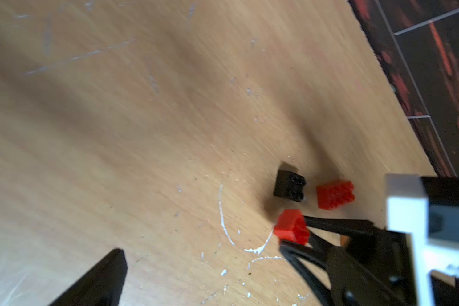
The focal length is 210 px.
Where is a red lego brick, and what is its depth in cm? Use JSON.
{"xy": [292, 230], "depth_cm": 20.7}
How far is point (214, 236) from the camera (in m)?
0.22
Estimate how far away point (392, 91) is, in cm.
48.6
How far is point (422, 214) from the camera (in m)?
0.13
